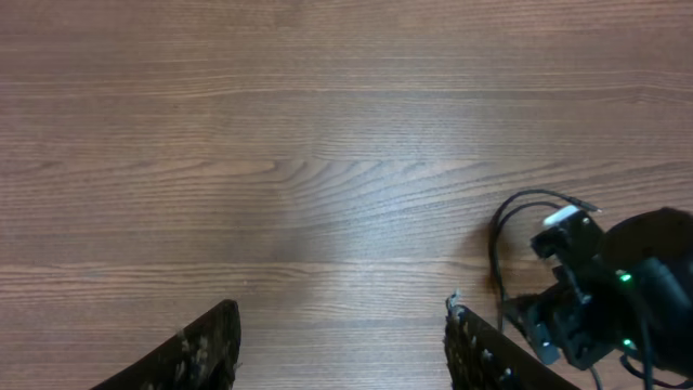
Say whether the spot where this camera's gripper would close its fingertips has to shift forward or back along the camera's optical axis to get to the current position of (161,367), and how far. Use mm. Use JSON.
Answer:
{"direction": "back", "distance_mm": 36}

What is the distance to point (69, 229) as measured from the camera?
0.410 meters

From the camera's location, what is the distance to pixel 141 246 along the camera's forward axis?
41.3 cm

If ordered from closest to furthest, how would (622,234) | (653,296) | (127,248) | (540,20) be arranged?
(653,296) < (622,234) < (127,248) < (540,20)

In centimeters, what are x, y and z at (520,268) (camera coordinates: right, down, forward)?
(21.7, 9.1, 44.0)

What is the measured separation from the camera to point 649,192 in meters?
0.458

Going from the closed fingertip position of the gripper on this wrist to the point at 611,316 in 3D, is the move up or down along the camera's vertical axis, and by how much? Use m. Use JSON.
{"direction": "down", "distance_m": 0.067}

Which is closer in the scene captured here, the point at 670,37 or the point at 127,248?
the point at 127,248

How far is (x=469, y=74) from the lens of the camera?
457mm

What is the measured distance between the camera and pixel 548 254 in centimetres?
32.6

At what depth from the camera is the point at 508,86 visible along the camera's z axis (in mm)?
459

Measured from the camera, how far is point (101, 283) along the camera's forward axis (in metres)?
0.407

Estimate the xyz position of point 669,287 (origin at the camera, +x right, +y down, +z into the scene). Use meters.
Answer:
(0.203, 0.058, 0.219)

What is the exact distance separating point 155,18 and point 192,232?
272 millimetres

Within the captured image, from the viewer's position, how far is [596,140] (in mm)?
460

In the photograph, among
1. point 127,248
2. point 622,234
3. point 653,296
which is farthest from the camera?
point 127,248

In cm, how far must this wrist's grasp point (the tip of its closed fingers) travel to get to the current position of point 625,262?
23.1

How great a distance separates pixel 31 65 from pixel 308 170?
358 millimetres

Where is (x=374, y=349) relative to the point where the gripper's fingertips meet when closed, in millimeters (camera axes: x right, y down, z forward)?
(32, 150, 325)

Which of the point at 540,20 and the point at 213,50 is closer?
the point at 213,50

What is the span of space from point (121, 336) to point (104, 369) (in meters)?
0.041

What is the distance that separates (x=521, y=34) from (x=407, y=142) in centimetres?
21.7

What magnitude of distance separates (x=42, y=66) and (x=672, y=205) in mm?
817

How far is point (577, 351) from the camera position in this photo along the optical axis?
0.312 m

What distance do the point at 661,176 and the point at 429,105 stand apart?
32.3 cm

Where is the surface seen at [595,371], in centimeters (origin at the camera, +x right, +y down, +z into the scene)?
(30.8, 21.8, 43.3)
